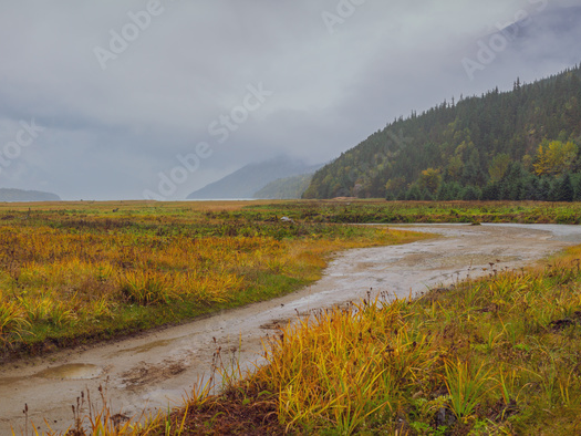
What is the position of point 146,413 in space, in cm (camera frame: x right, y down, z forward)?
(-188, 254, 568)

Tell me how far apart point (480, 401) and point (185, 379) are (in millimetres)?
4298

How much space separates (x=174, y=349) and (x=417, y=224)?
149ft

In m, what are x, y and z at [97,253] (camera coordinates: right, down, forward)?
(-7.77, 1.45, 17.47)

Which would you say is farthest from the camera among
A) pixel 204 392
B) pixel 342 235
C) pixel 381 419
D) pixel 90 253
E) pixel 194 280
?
pixel 342 235

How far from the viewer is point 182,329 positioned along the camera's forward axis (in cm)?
1011

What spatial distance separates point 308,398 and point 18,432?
3572 millimetres

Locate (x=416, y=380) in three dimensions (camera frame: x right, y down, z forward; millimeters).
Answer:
(1635, 2127, 5894)

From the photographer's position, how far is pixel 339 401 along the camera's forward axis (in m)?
5.06

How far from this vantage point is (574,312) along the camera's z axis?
869 cm

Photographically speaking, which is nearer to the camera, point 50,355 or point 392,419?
point 392,419

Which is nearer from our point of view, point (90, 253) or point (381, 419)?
point (381, 419)

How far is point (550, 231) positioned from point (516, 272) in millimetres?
25318

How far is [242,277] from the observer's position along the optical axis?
14604mm

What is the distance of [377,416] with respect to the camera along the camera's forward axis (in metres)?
5.09

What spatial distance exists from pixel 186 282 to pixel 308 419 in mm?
8053

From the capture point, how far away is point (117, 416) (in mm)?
5320

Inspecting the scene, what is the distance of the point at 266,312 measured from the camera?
11.7m

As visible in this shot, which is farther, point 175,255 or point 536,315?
point 175,255

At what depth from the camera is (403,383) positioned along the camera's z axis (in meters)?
5.95

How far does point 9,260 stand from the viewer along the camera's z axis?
49.1 ft

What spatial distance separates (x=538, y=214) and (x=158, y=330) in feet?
177

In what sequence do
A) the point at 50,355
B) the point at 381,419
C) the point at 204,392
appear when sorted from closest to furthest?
1. the point at 381,419
2. the point at 204,392
3. the point at 50,355
